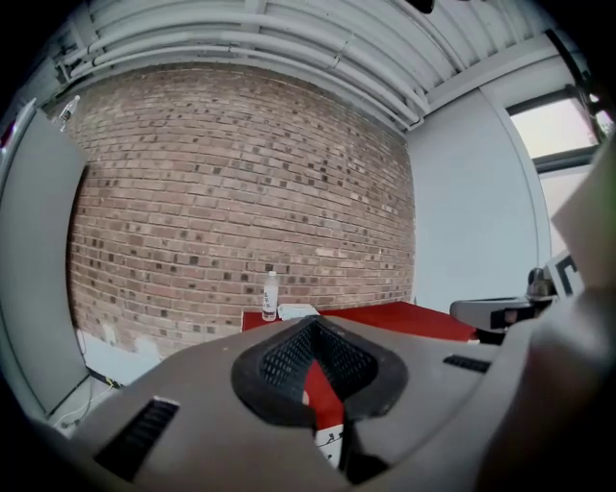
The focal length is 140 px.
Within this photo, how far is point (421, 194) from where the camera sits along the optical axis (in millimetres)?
1215

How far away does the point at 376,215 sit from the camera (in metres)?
1.04

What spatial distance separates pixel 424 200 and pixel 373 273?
936 millimetres

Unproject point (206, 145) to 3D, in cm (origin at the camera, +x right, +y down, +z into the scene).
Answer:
(-58.1, -56.4, 60.4)

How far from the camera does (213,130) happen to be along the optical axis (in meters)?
0.61

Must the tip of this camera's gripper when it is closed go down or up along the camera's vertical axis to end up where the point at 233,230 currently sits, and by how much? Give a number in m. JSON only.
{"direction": "up", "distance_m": 0.137}

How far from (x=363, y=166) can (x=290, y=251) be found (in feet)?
2.85

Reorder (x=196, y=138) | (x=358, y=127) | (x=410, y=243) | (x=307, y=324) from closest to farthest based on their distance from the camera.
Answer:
(x=307, y=324)
(x=196, y=138)
(x=358, y=127)
(x=410, y=243)

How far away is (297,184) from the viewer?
809mm

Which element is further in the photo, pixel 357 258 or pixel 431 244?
pixel 431 244

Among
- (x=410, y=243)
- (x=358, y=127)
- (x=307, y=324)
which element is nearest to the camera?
(x=307, y=324)

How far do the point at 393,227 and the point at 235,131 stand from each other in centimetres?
132.9

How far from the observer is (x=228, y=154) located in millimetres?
656

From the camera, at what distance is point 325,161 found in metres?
0.89

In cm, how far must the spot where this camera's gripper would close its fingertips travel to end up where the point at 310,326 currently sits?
1.5

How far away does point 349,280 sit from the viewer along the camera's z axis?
36.70 inches

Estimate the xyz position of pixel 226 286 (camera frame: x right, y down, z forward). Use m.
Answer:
(-0.422, 0.201, 0.652)

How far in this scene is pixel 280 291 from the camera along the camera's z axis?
75.7 centimetres

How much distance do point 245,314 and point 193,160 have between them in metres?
0.85

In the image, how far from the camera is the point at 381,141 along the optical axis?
3.746 ft

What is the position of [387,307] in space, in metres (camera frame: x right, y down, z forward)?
(0.551, 0.439, 0.938)

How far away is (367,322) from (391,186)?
111.9 centimetres

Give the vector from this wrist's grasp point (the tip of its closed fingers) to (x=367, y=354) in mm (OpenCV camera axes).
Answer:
(19, -1, -51)

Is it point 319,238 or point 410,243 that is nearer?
point 319,238

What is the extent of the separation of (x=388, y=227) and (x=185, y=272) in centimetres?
137.8

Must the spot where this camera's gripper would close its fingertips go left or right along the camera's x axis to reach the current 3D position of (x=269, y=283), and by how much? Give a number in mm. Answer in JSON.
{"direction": "left", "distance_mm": 192}

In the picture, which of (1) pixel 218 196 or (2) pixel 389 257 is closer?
(1) pixel 218 196
